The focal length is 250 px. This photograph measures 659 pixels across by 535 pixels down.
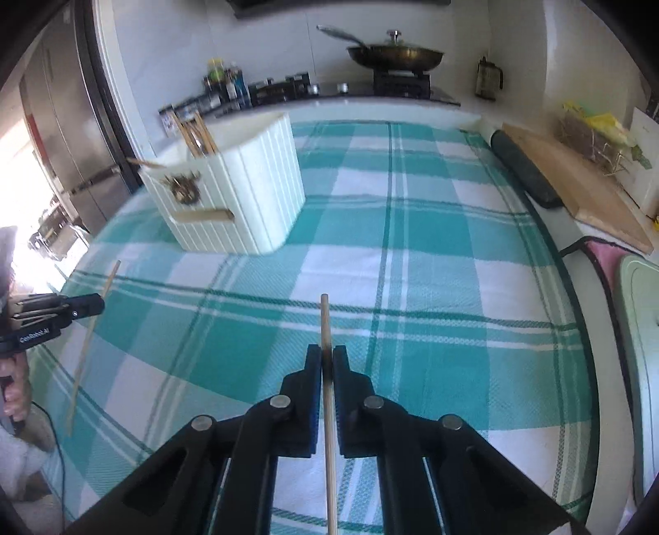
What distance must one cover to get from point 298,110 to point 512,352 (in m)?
0.659

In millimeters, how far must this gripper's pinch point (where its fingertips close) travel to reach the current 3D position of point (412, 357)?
89

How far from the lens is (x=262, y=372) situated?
19.1 centimetres

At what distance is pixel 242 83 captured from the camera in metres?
0.875

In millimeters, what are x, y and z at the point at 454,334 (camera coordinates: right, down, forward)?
(108, 42, 188)

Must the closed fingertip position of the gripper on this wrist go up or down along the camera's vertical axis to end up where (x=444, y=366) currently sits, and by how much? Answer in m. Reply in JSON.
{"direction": "down", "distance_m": 0.027}

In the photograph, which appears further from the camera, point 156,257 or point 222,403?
point 156,257

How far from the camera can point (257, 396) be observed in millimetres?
178

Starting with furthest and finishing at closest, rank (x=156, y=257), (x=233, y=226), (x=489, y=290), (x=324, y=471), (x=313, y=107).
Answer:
1. (x=313, y=107)
2. (x=156, y=257)
3. (x=233, y=226)
4. (x=489, y=290)
5. (x=324, y=471)

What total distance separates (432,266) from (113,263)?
1.581 ft

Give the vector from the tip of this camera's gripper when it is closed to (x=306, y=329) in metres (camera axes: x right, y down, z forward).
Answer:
(-0.017, 0.001, 0.083)

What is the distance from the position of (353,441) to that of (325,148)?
48.8cm

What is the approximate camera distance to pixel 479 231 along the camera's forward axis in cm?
25.6

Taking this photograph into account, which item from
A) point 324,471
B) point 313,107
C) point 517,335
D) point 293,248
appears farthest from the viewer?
point 313,107

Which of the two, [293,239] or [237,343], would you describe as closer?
[237,343]

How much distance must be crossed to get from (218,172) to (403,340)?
21.1 cm

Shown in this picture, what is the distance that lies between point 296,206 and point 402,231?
13.0cm

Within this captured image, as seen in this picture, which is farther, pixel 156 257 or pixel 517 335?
pixel 156 257

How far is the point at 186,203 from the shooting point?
0.227m

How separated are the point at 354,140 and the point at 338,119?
0.138 metres

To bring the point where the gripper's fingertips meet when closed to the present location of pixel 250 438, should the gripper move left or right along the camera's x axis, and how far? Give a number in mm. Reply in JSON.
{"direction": "left", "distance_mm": 20}

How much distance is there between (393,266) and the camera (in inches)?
9.48

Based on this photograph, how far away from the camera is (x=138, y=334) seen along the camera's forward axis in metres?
0.226

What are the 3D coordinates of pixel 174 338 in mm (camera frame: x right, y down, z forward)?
(-152, 54, 219)

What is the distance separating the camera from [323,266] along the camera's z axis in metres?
0.253

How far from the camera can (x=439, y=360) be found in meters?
0.177

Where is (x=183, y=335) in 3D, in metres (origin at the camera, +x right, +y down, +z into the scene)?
(-0.141, 0.051, 0.220)
